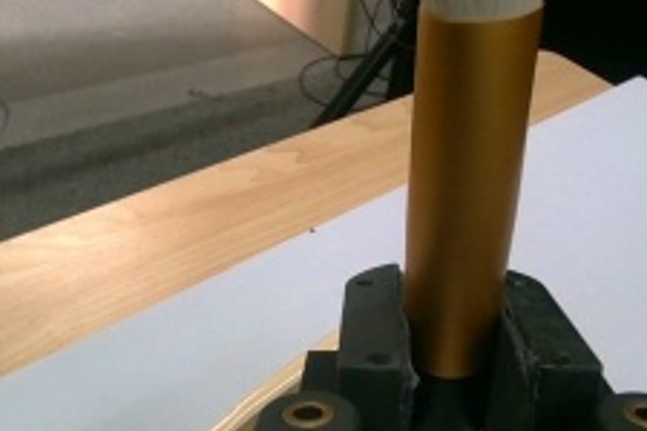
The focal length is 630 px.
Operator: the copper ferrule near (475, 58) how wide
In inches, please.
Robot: 0.6 in
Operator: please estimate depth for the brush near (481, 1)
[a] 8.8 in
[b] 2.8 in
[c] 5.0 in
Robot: [b] 2.8 in
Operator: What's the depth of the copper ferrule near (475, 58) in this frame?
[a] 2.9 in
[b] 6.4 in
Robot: [a] 2.9 in
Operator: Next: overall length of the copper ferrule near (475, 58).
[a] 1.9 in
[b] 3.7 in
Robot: [a] 1.9 in
